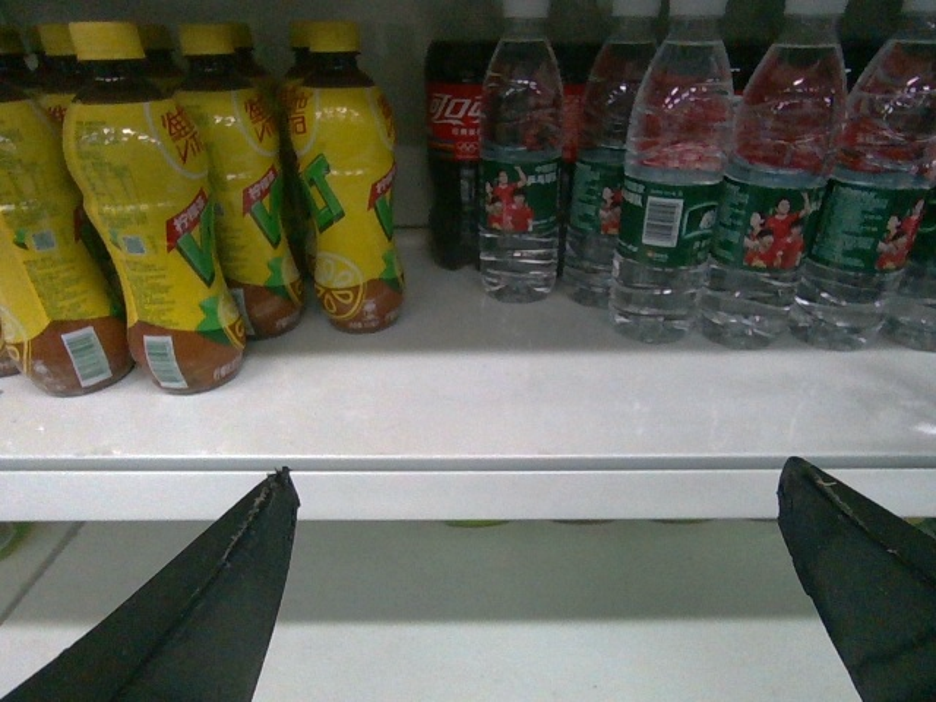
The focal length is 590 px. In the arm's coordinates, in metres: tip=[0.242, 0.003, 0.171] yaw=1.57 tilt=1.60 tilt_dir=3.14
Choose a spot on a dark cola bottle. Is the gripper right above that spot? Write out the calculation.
Dark cola bottle: at (452, 163)
Spot straight below the gripper: below the picture
Offset right in the picture: about -0.027 m
Offset up in the picture: about 0.434 m
Picture right, in the arm's axes = (cos(yaw), sin(yaw)) = (cos(1.57), sin(1.57)) = (0.001, 1.000)
Picture up, in the arm's axes = (-sin(yaw), cos(yaw)) = (-1.000, 0.001)
Move = offset right * picture right + offset up * picture up = -0.027 * (0.001, 1.000) + 0.434 * (-1.000, 0.001) = (-0.434, -0.027) m
Goal = tip + move = (0.242, 0.003) + (-0.434, -0.027) = (-0.192, -0.024) m
Length of the move = sqrt((-0.434)^2 + (-0.027)^2) = 0.435 m
Lined up (within 0.02 m)? 0.435 >= 0.02, so no
